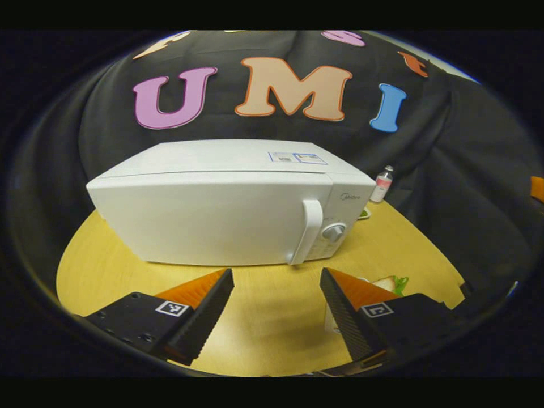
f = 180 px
Pixel x=311, y=140 to pixel x=209, y=313, how far? In mm, please. Leave out the unit. 619
Could you estimate how far pixel x=340, y=222 is from the camera? In mm, please. Leave out the unit. 270
Which has more distance from the camera: pixel x=148, y=272 or pixel x=209, y=313? pixel x=148, y=272
What depth does the camera see pixel x=311, y=140 at? In mm, please. Leave out the unit. 583
Please report the distance between the lens and pixel x=356, y=117. In mm, please. Leave out the unit. 520
Would you say pixel x=135, y=179 lies more than 70 millimetres from where the camera is? (yes/no) Yes.
